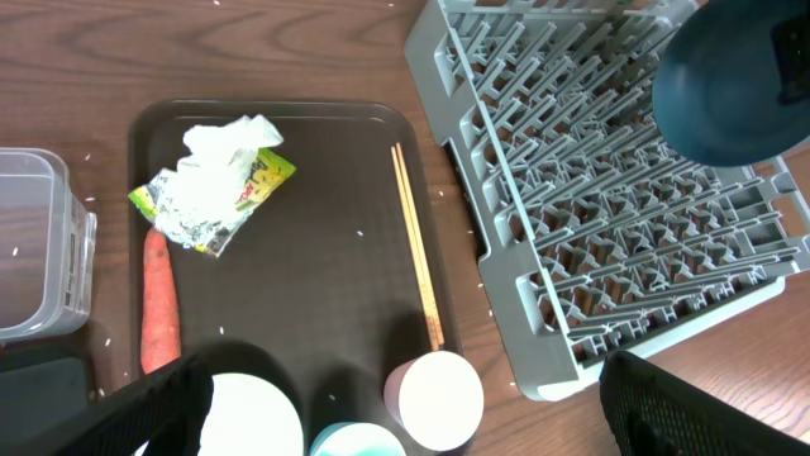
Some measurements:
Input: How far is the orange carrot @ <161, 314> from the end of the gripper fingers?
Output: roughly 33.0cm
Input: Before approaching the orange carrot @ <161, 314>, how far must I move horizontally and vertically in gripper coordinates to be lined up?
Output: left 21.0cm, down 14.6cm
